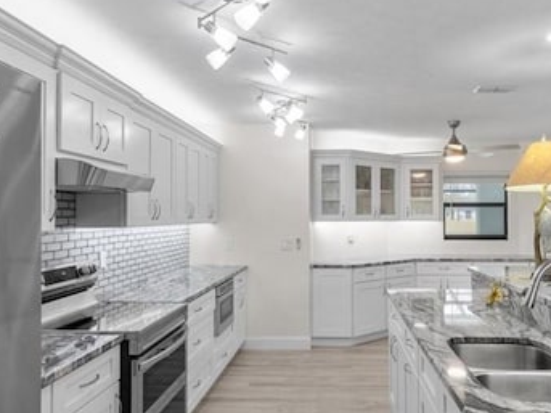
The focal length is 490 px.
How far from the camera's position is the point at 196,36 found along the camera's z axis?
9.80ft

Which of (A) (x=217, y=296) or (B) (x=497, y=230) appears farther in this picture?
(B) (x=497, y=230)

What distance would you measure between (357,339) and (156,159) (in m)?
3.27

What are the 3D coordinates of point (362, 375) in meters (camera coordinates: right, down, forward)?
(0.82, 1.58, 4.45)

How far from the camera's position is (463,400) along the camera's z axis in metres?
1.34

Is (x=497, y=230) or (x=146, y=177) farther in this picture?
(x=497, y=230)

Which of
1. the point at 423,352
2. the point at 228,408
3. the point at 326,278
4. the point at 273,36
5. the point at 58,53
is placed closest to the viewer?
the point at 423,352

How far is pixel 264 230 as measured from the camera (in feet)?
18.0

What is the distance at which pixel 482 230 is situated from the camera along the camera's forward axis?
6684 mm

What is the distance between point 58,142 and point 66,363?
42.0 inches

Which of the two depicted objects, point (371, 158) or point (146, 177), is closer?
point (146, 177)

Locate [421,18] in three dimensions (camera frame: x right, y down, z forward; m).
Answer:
(0.81, -1.03, 2.64)

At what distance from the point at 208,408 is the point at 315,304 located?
6.82 ft

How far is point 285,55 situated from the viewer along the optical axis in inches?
129

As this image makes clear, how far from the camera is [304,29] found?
2.82 meters

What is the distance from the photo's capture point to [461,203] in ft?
22.2

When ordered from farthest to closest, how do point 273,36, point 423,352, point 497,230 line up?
point 497,230
point 273,36
point 423,352

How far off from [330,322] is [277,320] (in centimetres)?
61

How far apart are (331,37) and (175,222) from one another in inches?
76.1

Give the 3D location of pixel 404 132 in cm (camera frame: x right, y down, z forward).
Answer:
(162, -92, 598)

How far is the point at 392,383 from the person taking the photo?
3.24 metres

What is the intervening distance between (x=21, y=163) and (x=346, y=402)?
10.6ft

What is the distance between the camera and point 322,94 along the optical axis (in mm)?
4233
